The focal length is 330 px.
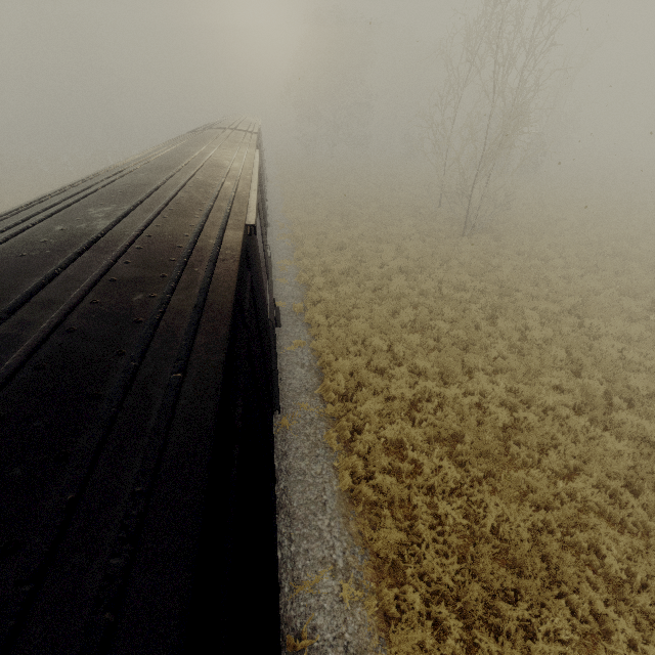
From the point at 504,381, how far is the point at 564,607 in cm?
500

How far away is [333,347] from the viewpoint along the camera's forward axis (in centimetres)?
1011

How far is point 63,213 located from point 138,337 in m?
2.96

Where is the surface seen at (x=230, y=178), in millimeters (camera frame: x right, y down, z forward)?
(-1825, -2810, 6180)

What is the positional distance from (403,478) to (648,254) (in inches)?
716

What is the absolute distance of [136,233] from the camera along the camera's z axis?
3.24m

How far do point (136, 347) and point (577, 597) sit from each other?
7154mm

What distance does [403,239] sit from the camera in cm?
1875

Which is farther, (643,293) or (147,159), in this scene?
(643,293)

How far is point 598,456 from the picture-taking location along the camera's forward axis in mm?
6891

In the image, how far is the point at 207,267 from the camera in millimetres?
2904

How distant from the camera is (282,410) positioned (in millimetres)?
7988

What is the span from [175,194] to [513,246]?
57.3 feet

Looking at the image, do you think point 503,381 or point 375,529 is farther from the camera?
point 503,381

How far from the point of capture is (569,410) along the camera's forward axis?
8.19 meters

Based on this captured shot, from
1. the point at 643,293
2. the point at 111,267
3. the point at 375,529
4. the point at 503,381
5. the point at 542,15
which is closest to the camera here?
the point at 111,267

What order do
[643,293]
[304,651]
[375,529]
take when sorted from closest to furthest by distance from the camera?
[304,651] < [375,529] < [643,293]

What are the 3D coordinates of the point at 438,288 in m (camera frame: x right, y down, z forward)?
(4.57, -1.62, 13.47)

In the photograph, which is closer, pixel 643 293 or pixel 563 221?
pixel 643 293

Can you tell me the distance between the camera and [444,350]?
10273 millimetres
